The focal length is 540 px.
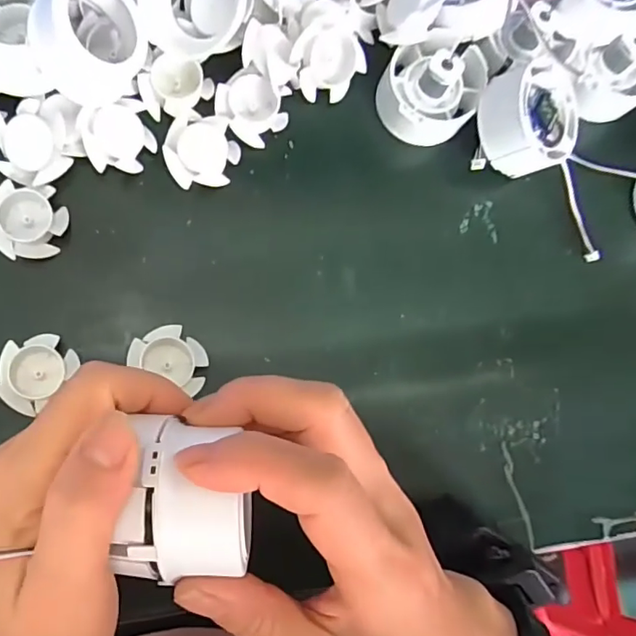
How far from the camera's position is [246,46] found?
0.300 m

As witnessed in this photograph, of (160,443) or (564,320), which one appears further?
(564,320)

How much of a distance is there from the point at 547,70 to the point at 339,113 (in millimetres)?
106

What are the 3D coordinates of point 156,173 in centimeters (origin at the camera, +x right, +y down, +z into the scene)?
(-9.2, -8.0, 29.9)

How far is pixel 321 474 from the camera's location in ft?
0.468

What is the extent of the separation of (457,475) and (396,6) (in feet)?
0.840

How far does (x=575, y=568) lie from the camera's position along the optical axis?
0.990 meters

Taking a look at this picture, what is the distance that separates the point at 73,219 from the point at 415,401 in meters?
0.212

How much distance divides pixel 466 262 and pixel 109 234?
204mm

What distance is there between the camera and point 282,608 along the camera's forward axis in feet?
0.548

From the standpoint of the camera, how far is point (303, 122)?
327 mm

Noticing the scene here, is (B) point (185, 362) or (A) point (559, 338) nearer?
(B) point (185, 362)

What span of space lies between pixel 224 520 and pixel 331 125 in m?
0.247

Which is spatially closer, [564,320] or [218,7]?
[218,7]

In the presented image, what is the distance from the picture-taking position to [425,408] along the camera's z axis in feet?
1.015

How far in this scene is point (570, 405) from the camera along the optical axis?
0.333 metres

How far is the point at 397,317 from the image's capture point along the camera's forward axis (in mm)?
319

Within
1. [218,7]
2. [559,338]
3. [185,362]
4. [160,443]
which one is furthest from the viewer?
[559,338]

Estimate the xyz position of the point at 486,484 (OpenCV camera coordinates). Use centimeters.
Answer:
(8.9, 9.4, 31.0)

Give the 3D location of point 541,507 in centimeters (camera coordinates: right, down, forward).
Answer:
(11.8, 10.7, 31.4)

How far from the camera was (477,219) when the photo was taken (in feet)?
1.129

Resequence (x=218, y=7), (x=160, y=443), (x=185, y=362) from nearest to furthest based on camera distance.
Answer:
(x=160, y=443)
(x=185, y=362)
(x=218, y=7)
